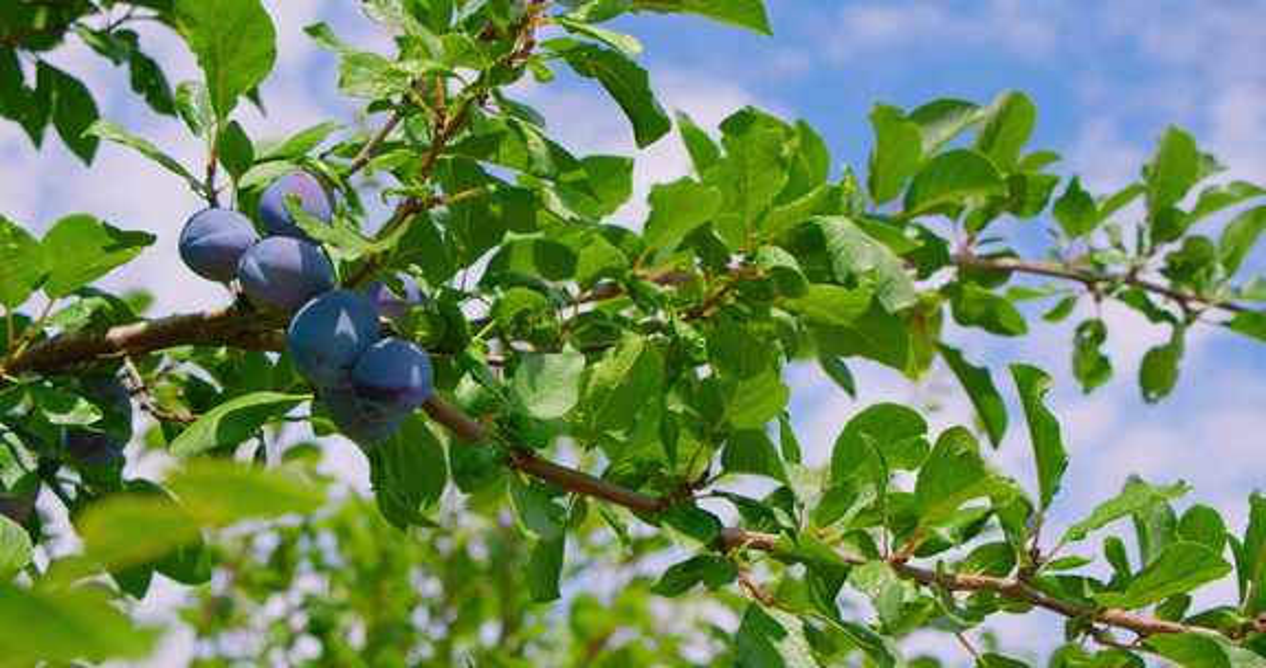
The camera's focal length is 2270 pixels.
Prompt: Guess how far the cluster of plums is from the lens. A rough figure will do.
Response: 85 cm

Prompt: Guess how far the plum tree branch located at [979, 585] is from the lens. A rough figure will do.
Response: 95 cm

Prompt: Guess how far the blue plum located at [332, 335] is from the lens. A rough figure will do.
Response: 85 cm

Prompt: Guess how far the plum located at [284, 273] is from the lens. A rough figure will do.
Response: 87 cm

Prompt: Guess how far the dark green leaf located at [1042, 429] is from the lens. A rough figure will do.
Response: 97 cm

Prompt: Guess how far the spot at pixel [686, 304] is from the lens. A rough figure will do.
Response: 106 cm

